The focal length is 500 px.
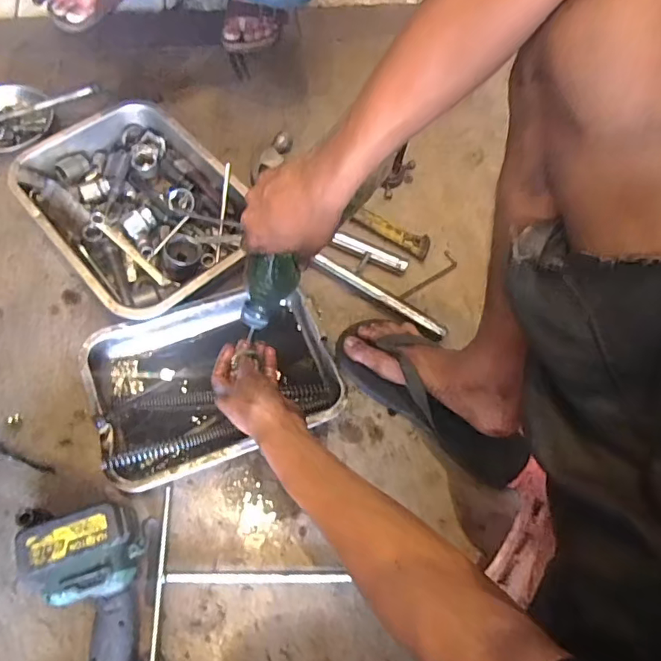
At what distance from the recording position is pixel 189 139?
76.5cm

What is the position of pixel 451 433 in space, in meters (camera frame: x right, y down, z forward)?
(0.153, 0.132, 0.653)

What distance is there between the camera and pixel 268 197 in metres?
0.428

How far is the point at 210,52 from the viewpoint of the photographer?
3.098 feet

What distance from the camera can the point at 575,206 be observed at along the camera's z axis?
1.049 ft

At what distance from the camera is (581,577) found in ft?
1.204

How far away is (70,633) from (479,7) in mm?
673

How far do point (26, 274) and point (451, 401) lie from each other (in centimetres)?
62.5

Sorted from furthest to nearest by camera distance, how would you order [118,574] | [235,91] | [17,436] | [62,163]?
[235,91], [62,163], [17,436], [118,574]

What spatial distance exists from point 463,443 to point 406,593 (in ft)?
1.111

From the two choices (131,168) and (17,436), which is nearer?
(17,436)

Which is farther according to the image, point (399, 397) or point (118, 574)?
point (399, 397)

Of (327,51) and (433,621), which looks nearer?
(433,621)

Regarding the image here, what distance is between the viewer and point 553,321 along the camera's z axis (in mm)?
353

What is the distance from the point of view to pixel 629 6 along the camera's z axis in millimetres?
260

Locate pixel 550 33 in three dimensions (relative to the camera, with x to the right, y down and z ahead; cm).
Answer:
(11.9, -16.1, 28.1)

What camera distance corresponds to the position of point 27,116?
2.658 feet

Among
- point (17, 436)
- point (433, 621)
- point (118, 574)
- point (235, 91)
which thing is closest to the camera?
point (433, 621)

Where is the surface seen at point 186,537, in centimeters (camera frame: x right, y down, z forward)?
(-17.0, 24.3, 57.3)

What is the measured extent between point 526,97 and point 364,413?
44.3 centimetres

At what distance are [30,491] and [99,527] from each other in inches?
5.51

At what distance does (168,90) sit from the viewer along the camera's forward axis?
894 millimetres

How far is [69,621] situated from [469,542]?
0.465 metres
